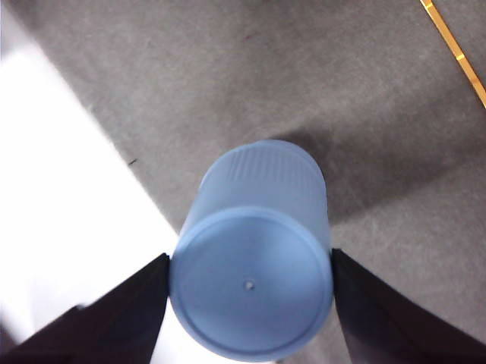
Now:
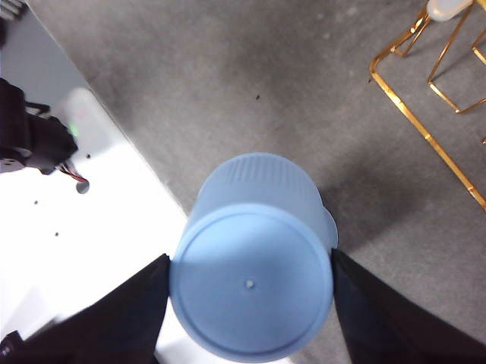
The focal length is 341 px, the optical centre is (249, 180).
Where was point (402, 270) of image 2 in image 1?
[399, 240]
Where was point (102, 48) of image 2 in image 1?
out of view
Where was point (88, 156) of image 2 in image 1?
out of view
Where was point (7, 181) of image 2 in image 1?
out of view
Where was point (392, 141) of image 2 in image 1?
[411, 65]
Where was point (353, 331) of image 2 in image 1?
on the gripper
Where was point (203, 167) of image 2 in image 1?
[141, 89]
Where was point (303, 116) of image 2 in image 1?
[287, 19]
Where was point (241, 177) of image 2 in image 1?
moved
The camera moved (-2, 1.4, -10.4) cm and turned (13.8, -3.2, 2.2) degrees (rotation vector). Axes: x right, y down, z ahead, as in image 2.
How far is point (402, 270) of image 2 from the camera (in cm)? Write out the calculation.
In image 1: (399, 240)
Lens distortion: small
Without the rotation = (399, 240) rotated by (-13.8, 3.2, -2.2) degrees = (439, 326)
Parallax in y = 326 - 270 = 56 px
Pixels from centre = 326 - 180 = 146 px
Depth = (focal length * move down - pixels from centre * move ahead) / parallax = (341 * 1.4 - 146 * (-10.4)) / 56 = (477.4 - (-1518.4)) / 56 = 1995.8 / 56 = 35.6 cm
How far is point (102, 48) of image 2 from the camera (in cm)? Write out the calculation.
In image 1: out of view, so can't triangulate
Depth by eye ~ 43.7 cm
